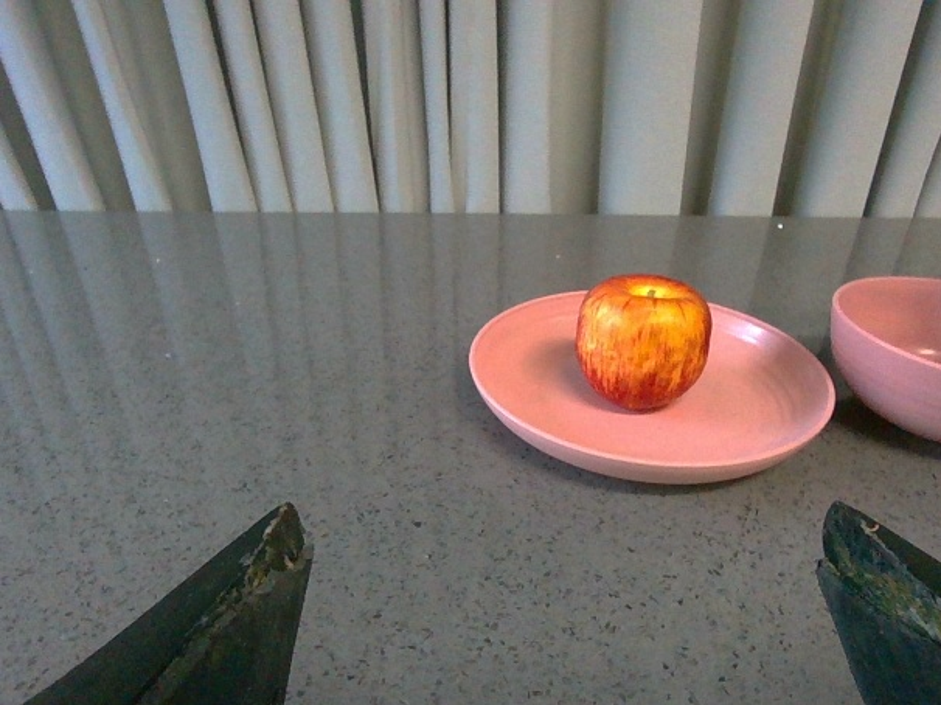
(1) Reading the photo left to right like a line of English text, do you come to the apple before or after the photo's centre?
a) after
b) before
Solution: a) after
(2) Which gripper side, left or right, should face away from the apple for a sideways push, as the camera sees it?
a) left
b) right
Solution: a) left
